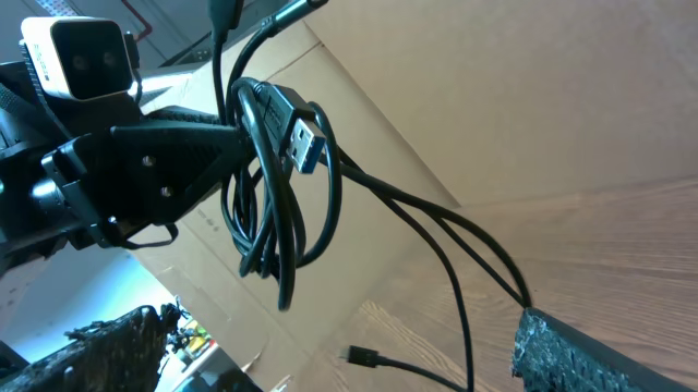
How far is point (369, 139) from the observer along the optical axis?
1.079 metres

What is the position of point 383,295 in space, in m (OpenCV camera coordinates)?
(0.099, 0.269, 0.940)

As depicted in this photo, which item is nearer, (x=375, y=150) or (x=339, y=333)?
(x=339, y=333)

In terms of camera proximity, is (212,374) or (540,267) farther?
(212,374)

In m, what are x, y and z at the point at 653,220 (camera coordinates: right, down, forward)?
(0.394, 0.033, 0.448)

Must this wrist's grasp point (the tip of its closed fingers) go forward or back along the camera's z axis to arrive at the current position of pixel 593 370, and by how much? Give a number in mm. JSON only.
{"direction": "back", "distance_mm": 28}

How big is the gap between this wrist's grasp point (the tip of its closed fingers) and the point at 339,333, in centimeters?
91.5

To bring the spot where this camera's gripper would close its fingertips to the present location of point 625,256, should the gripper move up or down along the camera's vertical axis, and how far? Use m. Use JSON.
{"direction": "down", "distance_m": 0.042}

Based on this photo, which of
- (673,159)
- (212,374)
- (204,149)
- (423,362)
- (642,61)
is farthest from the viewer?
(212,374)

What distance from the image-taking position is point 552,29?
468mm

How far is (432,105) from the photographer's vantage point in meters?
0.802

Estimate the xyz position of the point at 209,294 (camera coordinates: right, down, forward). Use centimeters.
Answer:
(-36.0, 26.5, 93.4)

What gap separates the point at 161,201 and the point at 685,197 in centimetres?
58.2

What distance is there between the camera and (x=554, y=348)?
0.256 ft

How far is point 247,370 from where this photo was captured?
929 millimetres

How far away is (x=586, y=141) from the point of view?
1.796 ft

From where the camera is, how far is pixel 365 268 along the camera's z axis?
1.034m

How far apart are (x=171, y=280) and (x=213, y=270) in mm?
105

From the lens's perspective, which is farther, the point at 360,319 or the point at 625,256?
the point at 360,319

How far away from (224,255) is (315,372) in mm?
385

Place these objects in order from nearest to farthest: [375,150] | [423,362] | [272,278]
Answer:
[423,362], [272,278], [375,150]

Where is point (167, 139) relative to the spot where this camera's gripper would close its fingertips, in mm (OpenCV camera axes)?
(-103, -66, 108)

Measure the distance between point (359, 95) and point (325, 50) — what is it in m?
0.174

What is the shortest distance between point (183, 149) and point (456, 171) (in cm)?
81.0

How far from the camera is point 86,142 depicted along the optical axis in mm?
193

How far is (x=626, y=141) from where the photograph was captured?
49.6cm

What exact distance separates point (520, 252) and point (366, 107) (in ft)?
2.118
